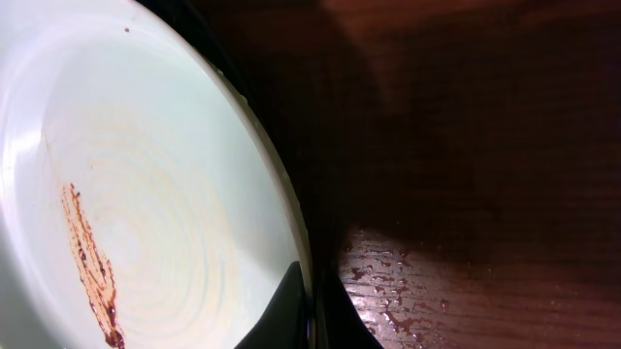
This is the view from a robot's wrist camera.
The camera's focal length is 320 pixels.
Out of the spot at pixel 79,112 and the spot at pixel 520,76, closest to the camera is the spot at pixel 520,76.
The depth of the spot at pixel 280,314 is 6.2 centimeters.
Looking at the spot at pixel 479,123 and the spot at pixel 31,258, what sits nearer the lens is the spot at pixel 479,123.
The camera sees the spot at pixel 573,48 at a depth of 9.1 centimeters.
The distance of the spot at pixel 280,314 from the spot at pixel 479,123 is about 8.4 centimeters.
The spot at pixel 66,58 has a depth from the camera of 12.6 centimeters.
